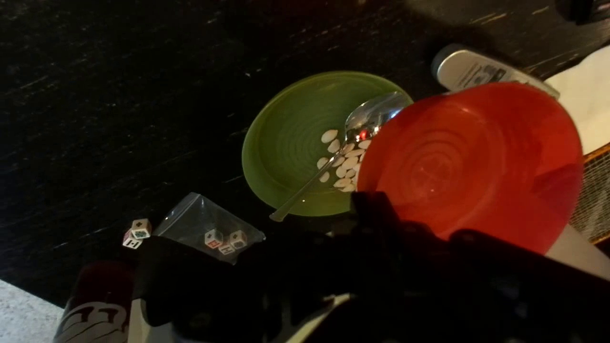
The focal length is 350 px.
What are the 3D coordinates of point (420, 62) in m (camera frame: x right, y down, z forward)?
(0.105, -0.104, 0.326)

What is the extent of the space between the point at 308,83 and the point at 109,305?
34.8 centimetres

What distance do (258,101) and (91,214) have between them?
228 millimetres

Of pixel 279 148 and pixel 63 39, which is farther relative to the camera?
pixel 279 148

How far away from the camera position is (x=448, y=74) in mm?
321

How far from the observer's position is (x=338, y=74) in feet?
1.024

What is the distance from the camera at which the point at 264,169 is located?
37.8 centimetres

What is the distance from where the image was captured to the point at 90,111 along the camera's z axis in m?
0.300

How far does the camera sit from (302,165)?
0.383m

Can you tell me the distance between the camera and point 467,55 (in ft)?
1.025

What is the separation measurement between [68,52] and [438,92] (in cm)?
32.6

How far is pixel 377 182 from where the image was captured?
0.563ft

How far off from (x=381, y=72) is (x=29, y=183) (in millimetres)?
353

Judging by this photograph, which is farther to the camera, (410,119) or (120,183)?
(120,183)

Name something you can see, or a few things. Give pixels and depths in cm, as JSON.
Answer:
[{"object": "red bowl", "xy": [477, 157], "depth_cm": 20.4}]

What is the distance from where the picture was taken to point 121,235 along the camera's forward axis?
0.412 meters

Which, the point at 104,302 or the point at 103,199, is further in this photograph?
the point at 104,302

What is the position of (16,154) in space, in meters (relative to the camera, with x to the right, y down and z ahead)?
(-0.261, -0.018, 0.314)
